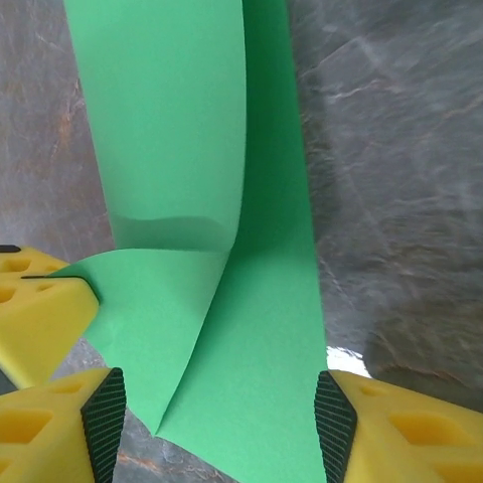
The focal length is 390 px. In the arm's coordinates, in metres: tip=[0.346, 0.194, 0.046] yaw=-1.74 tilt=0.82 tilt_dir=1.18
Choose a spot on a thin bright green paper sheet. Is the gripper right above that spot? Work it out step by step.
Thin bright green paper sheet: at (222, 364)
Where the gripper would land: (288, 344)
Gap right in the picture ~ -0.025 m
Gap up in the picture ~ -0.019 m
Picture right, in the arm's axes = (cos(yaw), sin(yaw)) = (cos(-1.74), sin(-1.74)) = (-0.168, -0.986)
Picture up, in the arm's axes = (-sin(yaw), cos(yaw)) = (0.986, -0.168)
Move = gap right * picture right + gap up * picture up = -0.025 * (-0.168, -0.986) + (-0.019) * (0.986, -0.168) = (-0.015, 0.028) m
New position = tip + move = (0.346, 0.194) + (-0.015, 0.028) = (0.331, 0.222) m
Length of the move = sqrt((-0.015)**2 + 0.028**2) = 0.032 m
Lined up (within 0.02 m)? 0.032 >= 0.02, so no
